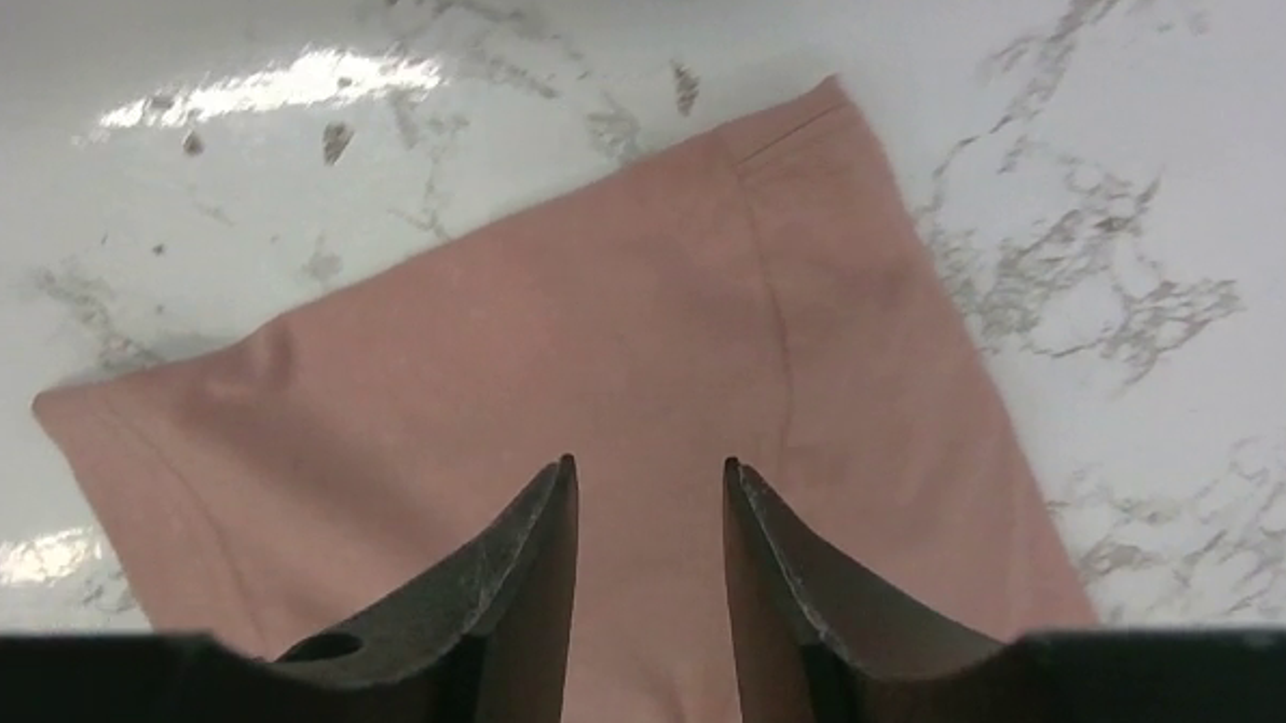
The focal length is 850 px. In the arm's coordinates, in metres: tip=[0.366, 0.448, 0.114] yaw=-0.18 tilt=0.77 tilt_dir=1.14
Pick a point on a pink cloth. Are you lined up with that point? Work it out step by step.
Pink cloth: at (728, 298)
Spot straight below the gripper: (574, 408)
Offset right in the image ~ 0.043 m
Offset up in the image ~ 0.029 m
Image right, in the arm's axes = (cos(yaw), sin(yaw)) = (cos(-0.18), sin(-0.18)) = (0.984, -0.179)
Image up, in the arm's axes = (-sin(yaw), cos(yaw)) = (0.179, 0.984)
Move = offset right * image right + offset up * image up = 0.043 * (0.984, -0.179) + 0.029 * (0.179, 0.984) = (0.048, 0.021) m
Target = tip + move = (0.366, 0.448) + (0.048, 0.021) = (0.414, 0.469) m
Distance to move = sqrt(0.048**2 + 0.021**2) = 0.052 m
Lined up (within 0.02 m)? 0.052 >= 0.02, so no
